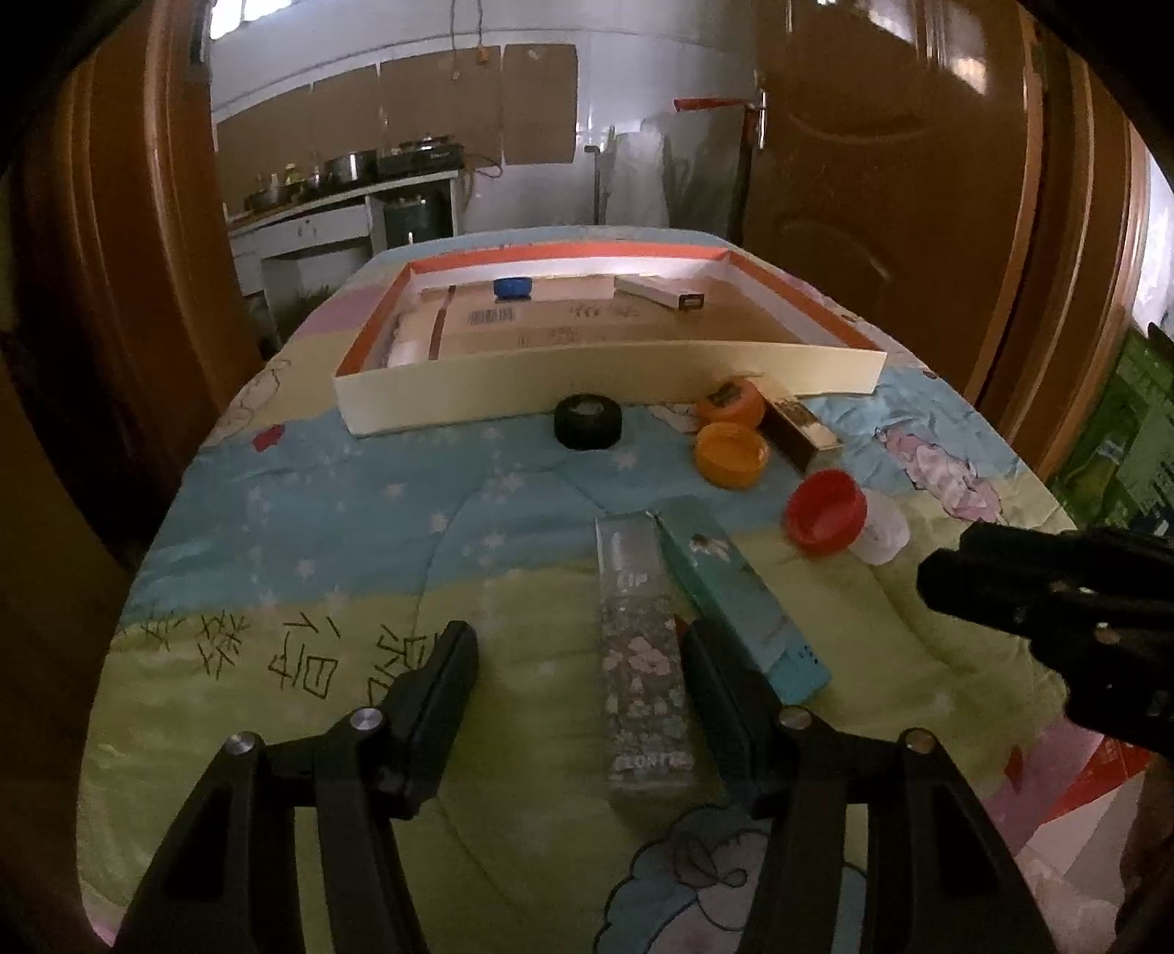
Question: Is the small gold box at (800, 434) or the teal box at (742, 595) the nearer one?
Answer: The nearer one is the teal box.

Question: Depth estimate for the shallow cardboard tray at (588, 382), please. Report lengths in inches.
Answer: Roughly 7.8 in.

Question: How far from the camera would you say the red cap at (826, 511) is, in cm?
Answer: I'd say 14.1 cm.

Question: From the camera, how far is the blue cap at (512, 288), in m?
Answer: 0.307 m.

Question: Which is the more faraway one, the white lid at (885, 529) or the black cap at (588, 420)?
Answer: It's the black cap.

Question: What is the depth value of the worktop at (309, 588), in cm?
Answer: Roughly 13.3 cm from the viewpoint.

